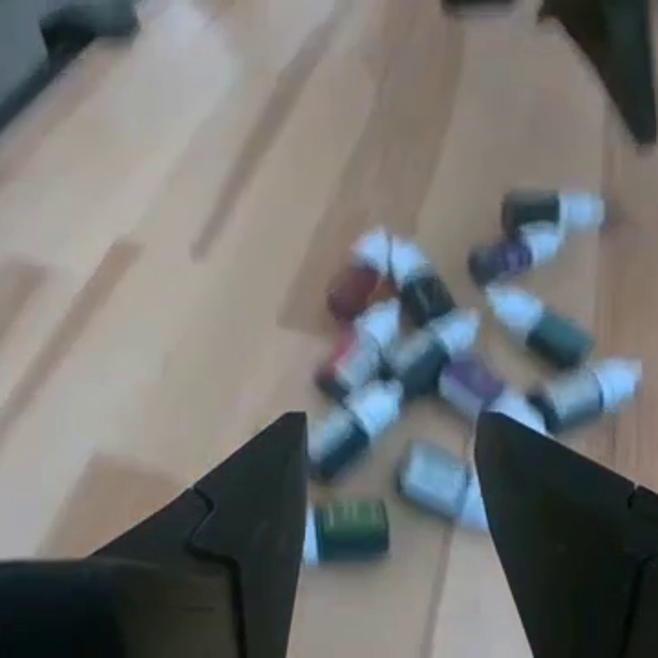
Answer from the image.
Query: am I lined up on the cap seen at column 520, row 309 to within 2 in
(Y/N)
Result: N
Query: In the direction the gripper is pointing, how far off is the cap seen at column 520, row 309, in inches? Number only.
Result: 5.4
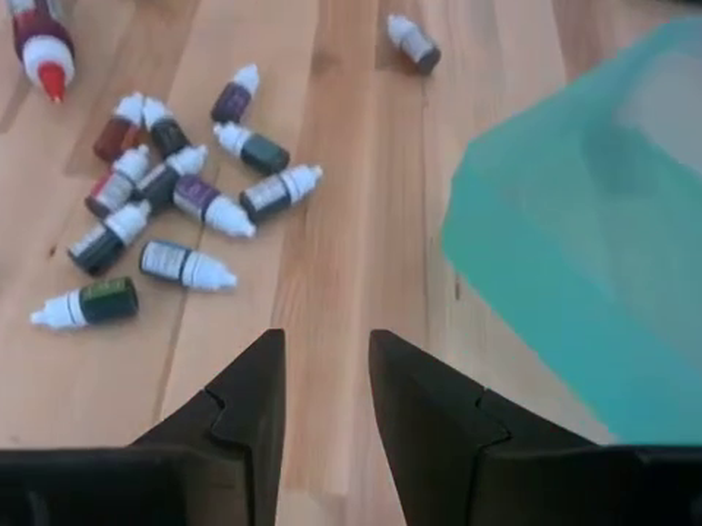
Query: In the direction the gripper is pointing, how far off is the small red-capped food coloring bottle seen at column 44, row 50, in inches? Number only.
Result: 8.4
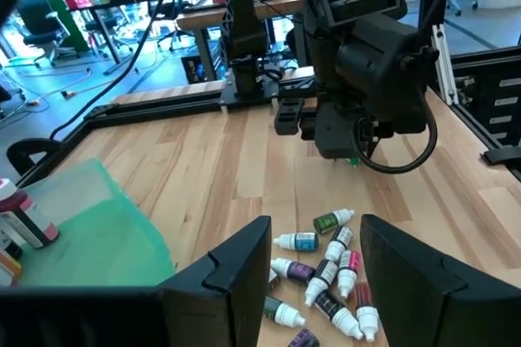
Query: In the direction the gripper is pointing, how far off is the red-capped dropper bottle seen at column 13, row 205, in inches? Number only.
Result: 9.2
